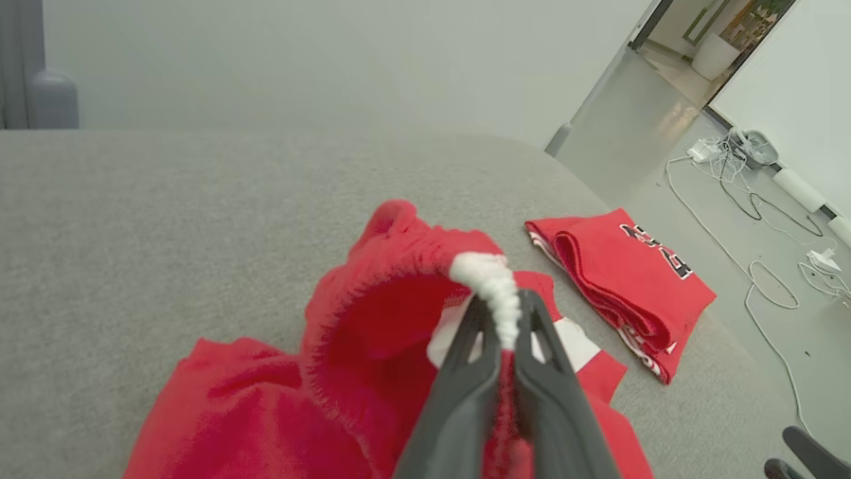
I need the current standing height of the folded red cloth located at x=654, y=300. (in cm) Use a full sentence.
In this pose, the height of the folded red cloth located at x=654, y=300 is 3.4 cm.

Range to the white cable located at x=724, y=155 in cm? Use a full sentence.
The camera is separated from the white cable located at x=724, y=155 by 274.2 cm.

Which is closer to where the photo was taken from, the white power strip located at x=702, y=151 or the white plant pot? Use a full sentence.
Between the white power strip located at x=702, y=151 and the white plant pot, the one more in the foreground is the white power strip.

